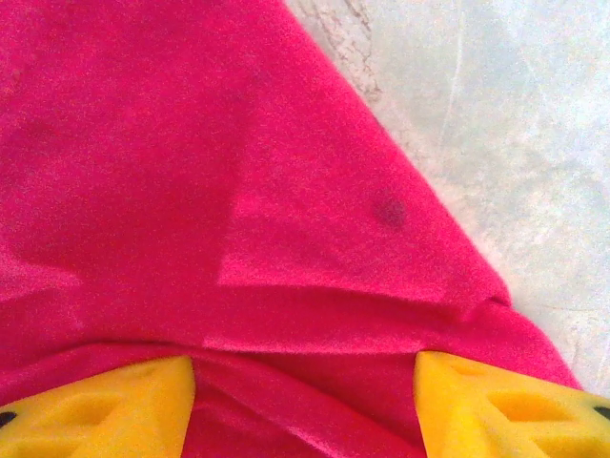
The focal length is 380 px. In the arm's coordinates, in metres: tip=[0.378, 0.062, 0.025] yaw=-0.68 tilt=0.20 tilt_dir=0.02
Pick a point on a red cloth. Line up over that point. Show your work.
Red cloth: at (208, 202)
Going straight down, the gripper lands at: (302, 372)
Error right in the picture ≈ -0.019 m
Error up in the picture ≈ 0.044 m
Picture right, in the arm's axes = (cos(yaw), sin(yaw)) = (cos(-0.68), sin(-0.68)) = (0.778, -0.629)
Picture up, in the arm's axes = (-sin(yaw), cos(yaw)) = (0.629, 0.778)
Move = error right · picture right + error up · picture up = -0.019 · (0.778, -0.629) + 0.044 · (0.629, 0.778) = (0.013, 0.046) m
Goal = tip + move = (0.378, 0.062) + (0.013, 0.046) = (0.391, 0.108) m
Length of the move = √(0.013² + 0.046²) = 0.048 m
Lined up before the move (within 0.02 m)? 0.048 ≥ 0.02, so no
